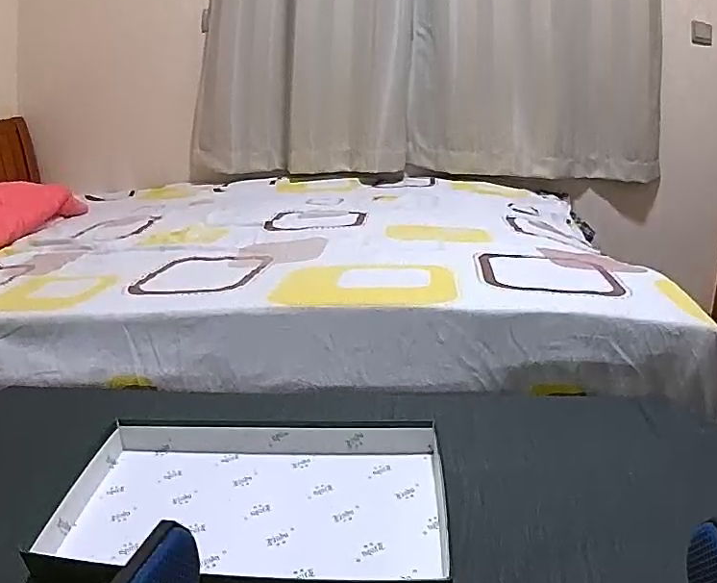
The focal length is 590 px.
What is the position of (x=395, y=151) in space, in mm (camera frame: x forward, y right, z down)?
(2011, 119, -484)

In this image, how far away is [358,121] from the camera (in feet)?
6.59

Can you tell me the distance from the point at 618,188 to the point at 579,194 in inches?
6.18

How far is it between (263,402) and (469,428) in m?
0.26

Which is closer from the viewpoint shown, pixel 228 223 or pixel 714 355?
pixel 714 355

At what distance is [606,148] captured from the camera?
1925 mm

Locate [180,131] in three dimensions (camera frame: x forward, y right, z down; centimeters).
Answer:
(216.9, -69.7, -62.3)

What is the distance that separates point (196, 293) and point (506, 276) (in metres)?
0.47

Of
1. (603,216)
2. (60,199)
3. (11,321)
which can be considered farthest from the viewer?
(603,216)

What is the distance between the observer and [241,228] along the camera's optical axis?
52.22 inches

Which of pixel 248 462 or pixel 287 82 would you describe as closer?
pixel 248 462

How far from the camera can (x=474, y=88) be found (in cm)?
191.9

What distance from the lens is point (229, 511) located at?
473 millimetres

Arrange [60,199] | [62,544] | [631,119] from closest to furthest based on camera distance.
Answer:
[62,544]
[60,199]
[631,119]

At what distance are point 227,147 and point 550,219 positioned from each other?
119.1 centimetres

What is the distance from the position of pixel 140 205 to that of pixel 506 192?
1.19 m

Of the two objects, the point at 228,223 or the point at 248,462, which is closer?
the point at 248,462

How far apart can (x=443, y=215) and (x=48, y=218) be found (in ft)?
3.96

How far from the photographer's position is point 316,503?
0.48 m

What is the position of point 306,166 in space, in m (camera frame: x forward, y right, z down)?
(2.063, -0.190, -0.440)

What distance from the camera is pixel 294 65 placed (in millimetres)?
1951

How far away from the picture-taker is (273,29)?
1967mm

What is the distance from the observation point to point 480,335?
0.72m
